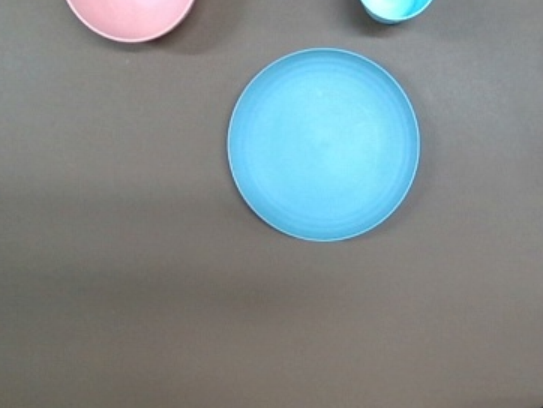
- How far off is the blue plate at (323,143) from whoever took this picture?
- 62.0 cm
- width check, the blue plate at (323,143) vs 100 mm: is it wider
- yes
